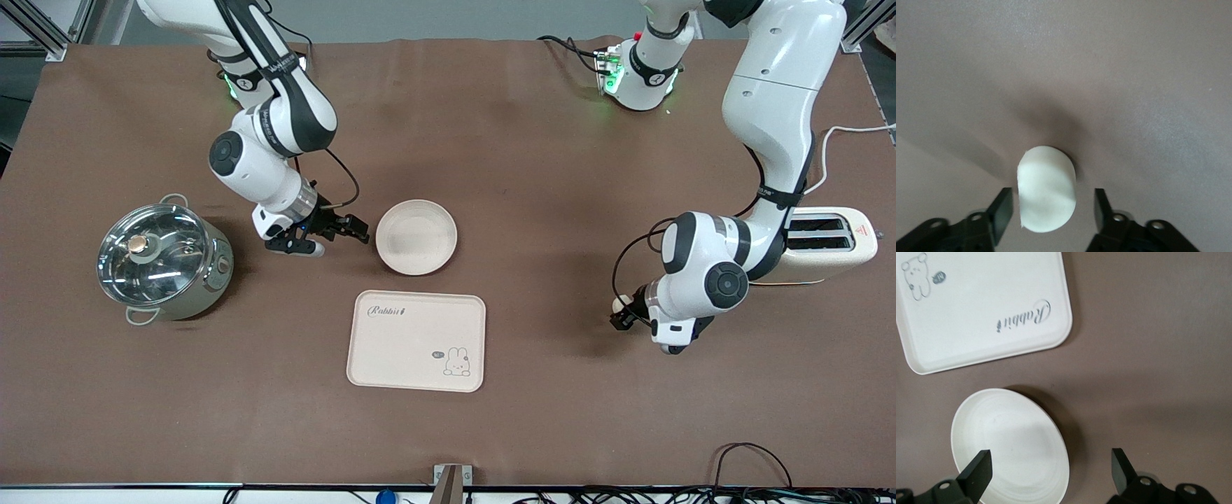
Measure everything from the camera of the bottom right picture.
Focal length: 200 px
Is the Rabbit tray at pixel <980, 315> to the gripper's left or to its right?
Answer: To line up with the Rabbit tray at pixel <980, 315>, the gripper must shift left.
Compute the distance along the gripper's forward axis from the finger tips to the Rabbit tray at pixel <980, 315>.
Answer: For the fingertips to be even with the Rabbit tray at pixel <980, 315>, the arm must advance 146 millimeters.
